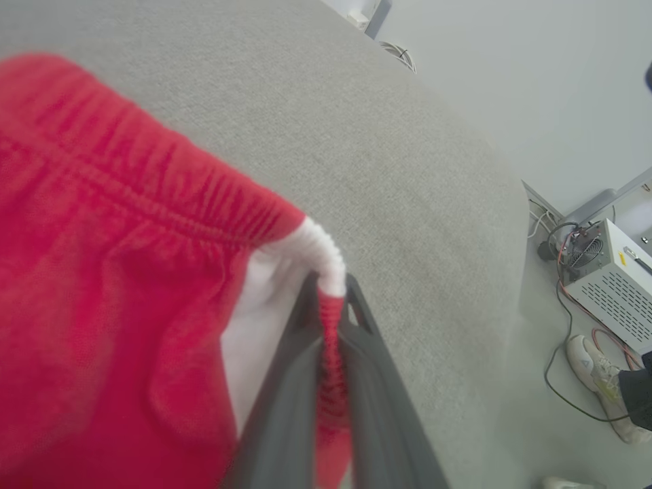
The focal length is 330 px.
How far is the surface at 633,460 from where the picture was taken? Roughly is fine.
73 cm
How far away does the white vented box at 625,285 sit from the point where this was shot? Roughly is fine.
87 cm
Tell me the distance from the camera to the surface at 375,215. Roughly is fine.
22 cm
